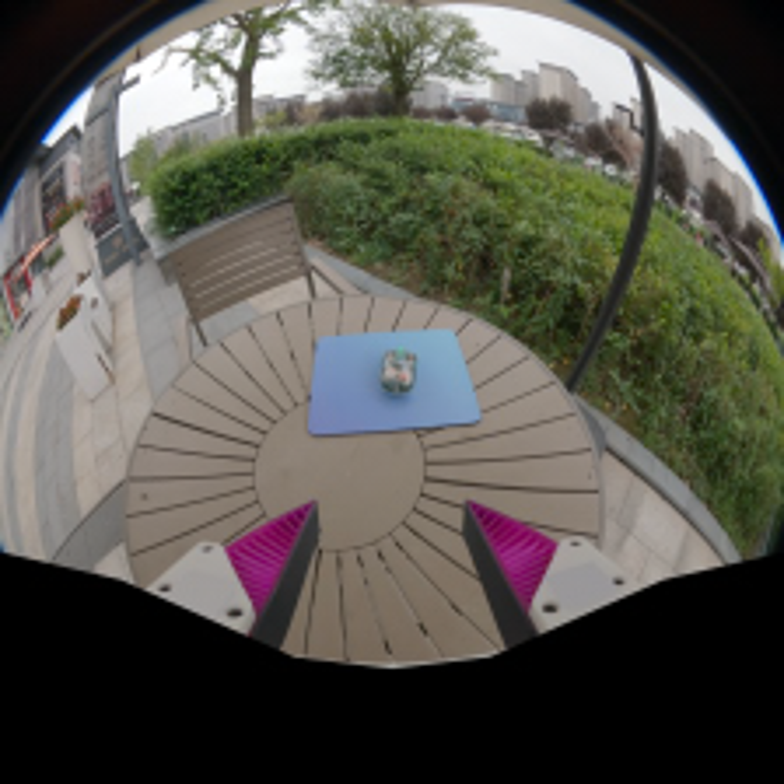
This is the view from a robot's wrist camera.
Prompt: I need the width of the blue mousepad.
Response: 0.258 metres.

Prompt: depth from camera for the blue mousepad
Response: 0.488 metres.

